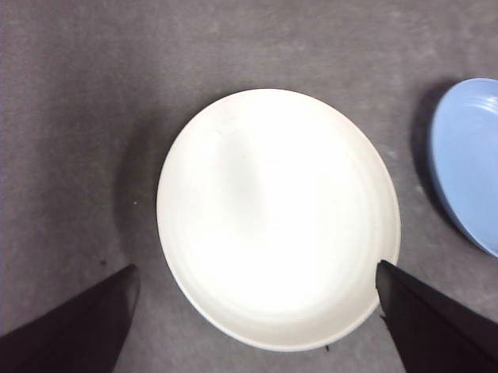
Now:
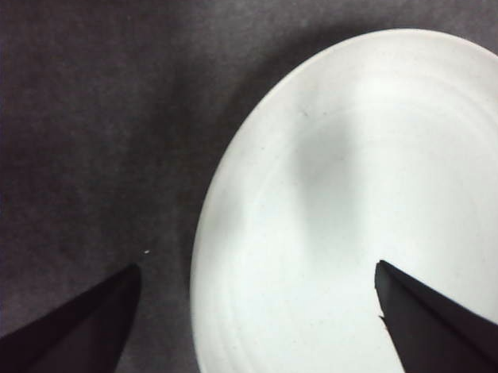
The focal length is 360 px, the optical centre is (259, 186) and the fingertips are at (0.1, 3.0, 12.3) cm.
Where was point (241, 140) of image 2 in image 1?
[181, 140]
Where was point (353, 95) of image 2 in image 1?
[245, 122]
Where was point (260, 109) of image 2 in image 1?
[191, 124]
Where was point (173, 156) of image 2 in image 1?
[149, 154]
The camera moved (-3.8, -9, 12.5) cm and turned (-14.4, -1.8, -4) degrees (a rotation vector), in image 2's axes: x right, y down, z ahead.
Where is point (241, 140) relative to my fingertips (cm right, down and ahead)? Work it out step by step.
In image 1: (181, 140)
Lens distortion: small
Without the rotation = (181, 140) rotated by (14.4, 1.8, 4) degrees = (195, 38)
Parallax in y = 38 - 140 = -102 px
Pixels from centre = 38 - 186 = -148 px
Depth = (focal length * move down - pixels from centre * move ahead) / parallax = (360 * (-9) - (-148) * 12.5) / (-102) = (-3240 - (-1850)) / (-102) = -1390 / (-102) = 13.6 cm
Right of the camera = (x - centre x) * depth / focal length = (241 - 259) * 13.6 / 360 = -0.7 cm
Down from the camera = (y - centre y) * depth / focal length = (140 - 186) * 13.6 / 360 = -1.7 cm
From the fingertips = (right, down, depth) - fingertips = (-0.7, -1.7, 13.6) - (0.1, 3.0, 12.3) = (-0.8, -4.7, 1.3) cm
Would the fingertips close on that exact spot? no
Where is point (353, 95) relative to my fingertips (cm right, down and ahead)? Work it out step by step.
In image 1: (245, 122)
Lens distortion: small
Without the rotation = (245, 122) rotated by (14.4, 1.8, 4) degrees = (264, 22)
Parallax in x = 264 - 353 = -89 px
Pixels from centre = 264 - 259 = 5 px
Depth = (focal length * move right - pixels from centre * move ahead) / parallax = (360 * (-3.8) - 5 * 12.5) / (-89) = (-1368 - 62.5) / (-89) = -1430.5 / (-89) = 16.1 cm
Right of the camera = (x - centre x) * depth / focal length = (353 - 259) * 16.1 / 360 = 4.2 cm
Down from the camera = (y - centre y) * depth / focal length = (95 - 186) * 16.1 / 360 = -4.1 cm
From the fingertips = (right, down, depth) - fingertips = (4.2, -4.1, 16.1) - (0.1, 3.0, 12.3) = (4.1, -7.1, 3.8) cm
Would the fingertips close on that exact spot? no
